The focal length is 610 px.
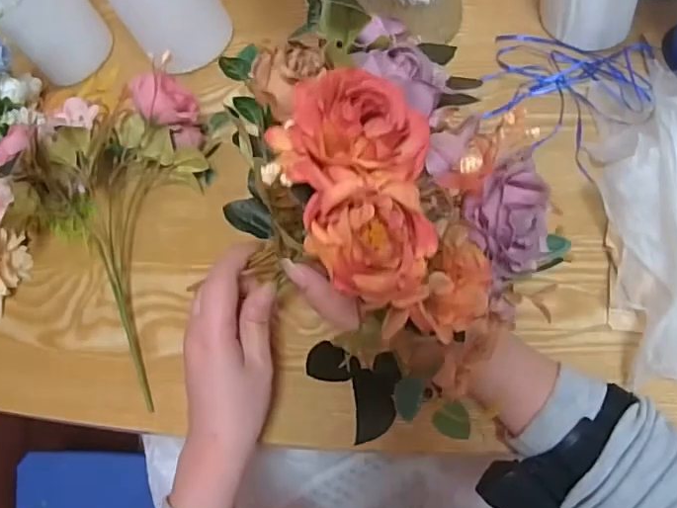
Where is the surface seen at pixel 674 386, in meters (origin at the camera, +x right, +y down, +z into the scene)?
(0.251, 0.097, 0.395)

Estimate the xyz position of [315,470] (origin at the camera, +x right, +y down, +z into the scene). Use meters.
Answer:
(-0.024, 0.218, 0.585)

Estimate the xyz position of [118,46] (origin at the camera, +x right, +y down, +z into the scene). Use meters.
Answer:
(-0.259, -0.245, 0.652)

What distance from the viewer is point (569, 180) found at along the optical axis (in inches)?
18.53

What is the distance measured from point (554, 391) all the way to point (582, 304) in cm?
10.5

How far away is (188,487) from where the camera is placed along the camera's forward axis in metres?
0.371

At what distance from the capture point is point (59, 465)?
2.618 feet

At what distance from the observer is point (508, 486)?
35.6cm

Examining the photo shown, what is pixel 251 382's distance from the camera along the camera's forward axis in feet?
1.256

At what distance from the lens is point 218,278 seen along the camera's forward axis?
1.272ft

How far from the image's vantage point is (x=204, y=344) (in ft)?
1.236

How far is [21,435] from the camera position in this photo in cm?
81.7

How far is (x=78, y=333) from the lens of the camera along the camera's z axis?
0.514m
